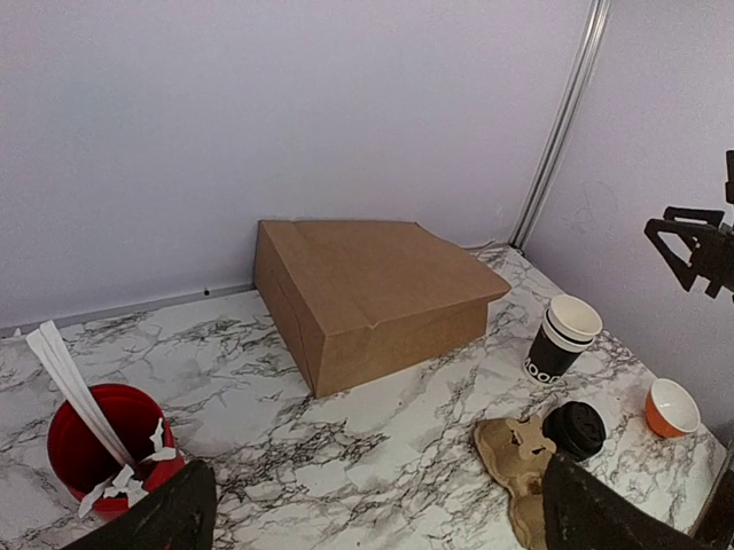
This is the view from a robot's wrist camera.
finger-to-red cup at pixel (83,463) gap	316 mm
